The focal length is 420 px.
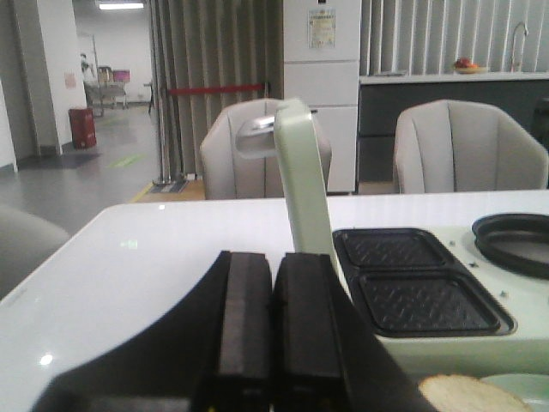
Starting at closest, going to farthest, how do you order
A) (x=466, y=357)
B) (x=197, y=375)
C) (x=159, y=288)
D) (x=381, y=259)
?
(x=197, y=375)
(x=466, y=357)
(x=381, y=259)
(x=159, y=288)

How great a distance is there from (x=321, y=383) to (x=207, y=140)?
1506 mm

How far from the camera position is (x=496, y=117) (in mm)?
1370

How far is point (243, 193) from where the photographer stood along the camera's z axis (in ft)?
5.405

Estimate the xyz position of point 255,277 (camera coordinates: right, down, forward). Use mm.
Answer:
(-5, 22, 104)

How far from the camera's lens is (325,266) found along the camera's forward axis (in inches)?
4.24

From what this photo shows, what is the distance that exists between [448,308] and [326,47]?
9.694 feet

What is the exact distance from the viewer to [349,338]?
3.18 inches

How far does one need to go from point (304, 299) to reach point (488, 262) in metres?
0.466

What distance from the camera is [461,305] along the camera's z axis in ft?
1.355

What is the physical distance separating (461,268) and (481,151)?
1028 mm

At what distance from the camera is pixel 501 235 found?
568 millimetres

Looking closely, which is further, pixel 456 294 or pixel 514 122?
pixel 514 122

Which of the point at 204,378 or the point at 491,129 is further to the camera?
the point at 491,129

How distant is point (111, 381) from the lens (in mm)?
64

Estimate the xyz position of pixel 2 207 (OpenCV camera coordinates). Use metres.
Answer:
(-0.463, 0.035, 0.719)

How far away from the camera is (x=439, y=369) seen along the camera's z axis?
368mm

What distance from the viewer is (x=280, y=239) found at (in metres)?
0.729

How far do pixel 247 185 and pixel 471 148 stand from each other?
2.634 feet

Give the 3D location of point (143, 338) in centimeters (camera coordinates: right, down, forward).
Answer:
(-2.4, 2.7, 7.6)

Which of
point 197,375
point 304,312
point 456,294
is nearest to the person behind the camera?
point 197,375

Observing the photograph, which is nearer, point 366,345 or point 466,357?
point 366,345
